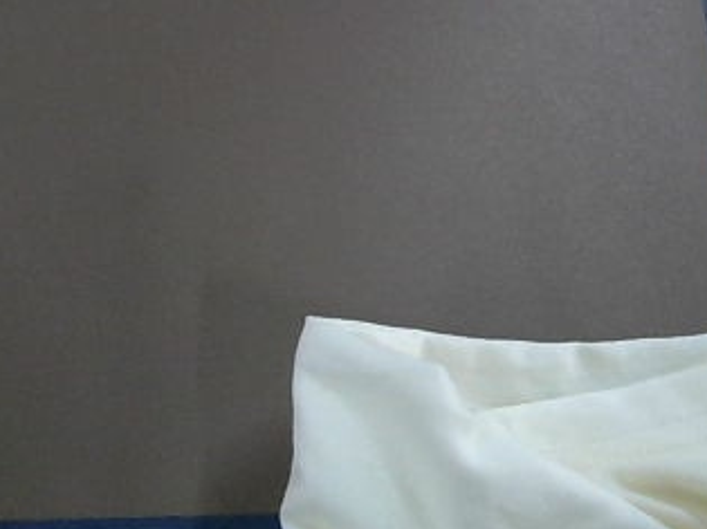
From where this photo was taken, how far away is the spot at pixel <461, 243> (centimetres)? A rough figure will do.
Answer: 28
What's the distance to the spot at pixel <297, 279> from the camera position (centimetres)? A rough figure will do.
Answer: 27
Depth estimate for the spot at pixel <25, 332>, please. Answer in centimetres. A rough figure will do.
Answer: 26
